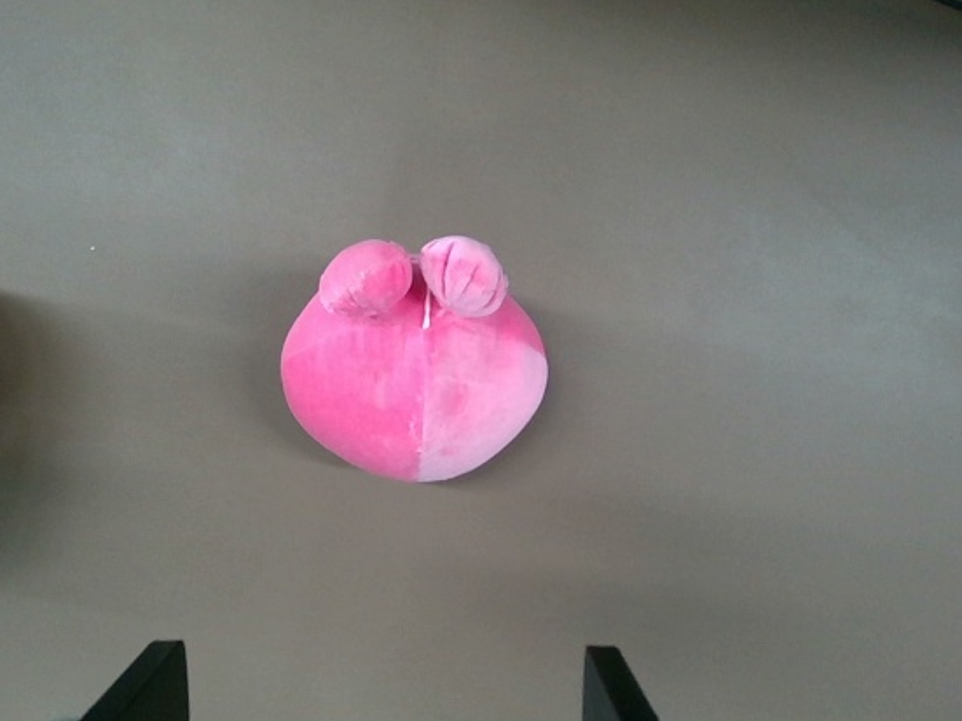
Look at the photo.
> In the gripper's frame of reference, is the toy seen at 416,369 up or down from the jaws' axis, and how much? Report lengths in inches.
2.3 inches up.
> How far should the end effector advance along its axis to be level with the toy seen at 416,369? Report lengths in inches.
Roughly 10.5 inches.
